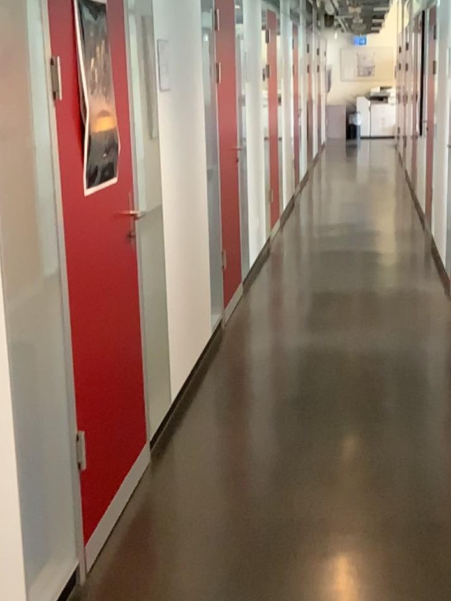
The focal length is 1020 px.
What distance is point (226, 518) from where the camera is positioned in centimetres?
366

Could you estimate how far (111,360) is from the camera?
3633 millimetres

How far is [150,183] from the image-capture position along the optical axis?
4.30m

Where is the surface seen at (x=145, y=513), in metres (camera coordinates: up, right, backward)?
(-0.77, -0.29, -3.72)

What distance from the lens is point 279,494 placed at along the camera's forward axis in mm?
3849

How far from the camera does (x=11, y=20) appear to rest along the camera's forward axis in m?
2.83

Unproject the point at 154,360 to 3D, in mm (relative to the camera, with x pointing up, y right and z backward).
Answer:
(-260, -304, -4442)

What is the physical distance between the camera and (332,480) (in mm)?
3959

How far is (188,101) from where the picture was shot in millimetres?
4927

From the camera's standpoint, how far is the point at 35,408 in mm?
2869

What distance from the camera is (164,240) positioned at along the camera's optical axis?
455 centimetres

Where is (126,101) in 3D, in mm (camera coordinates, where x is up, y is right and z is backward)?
(739, -368, -3826)
